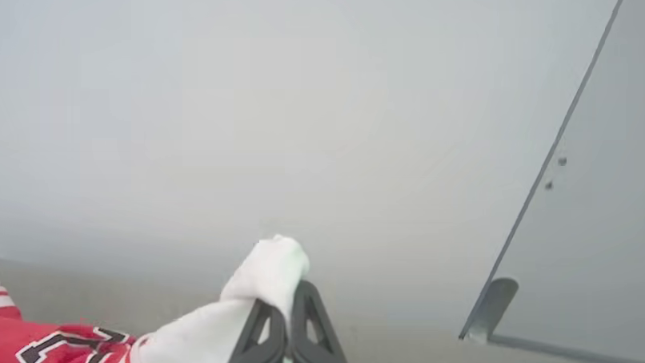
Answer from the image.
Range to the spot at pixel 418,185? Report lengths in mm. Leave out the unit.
513
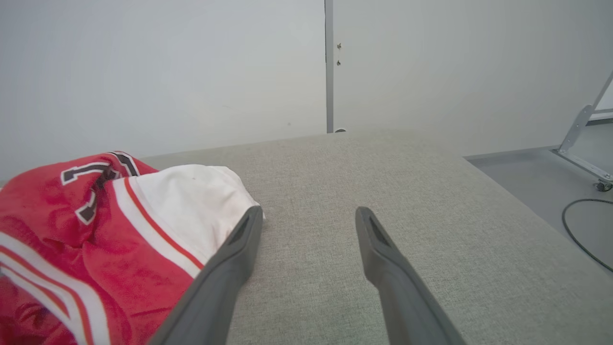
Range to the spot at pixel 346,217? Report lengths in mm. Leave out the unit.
252
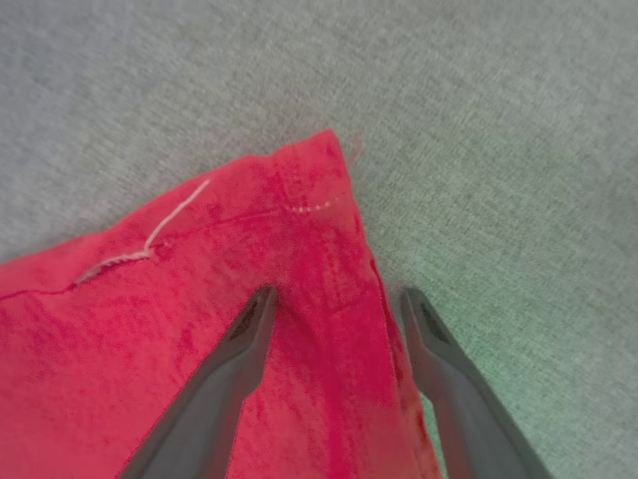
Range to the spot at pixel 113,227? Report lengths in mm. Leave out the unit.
97
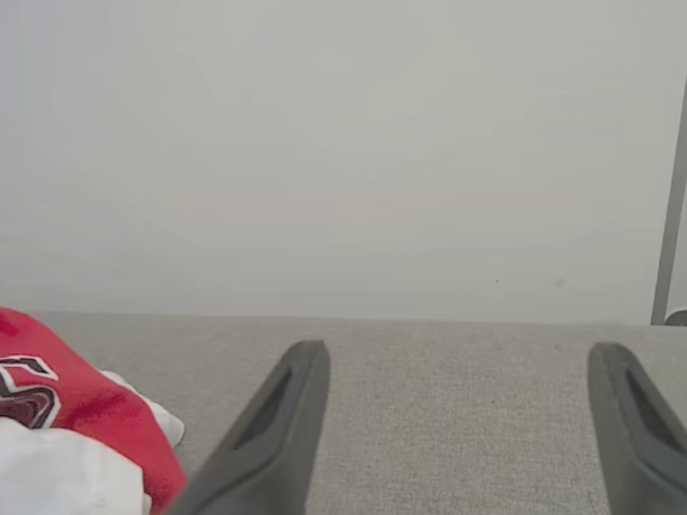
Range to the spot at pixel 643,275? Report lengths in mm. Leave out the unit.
634
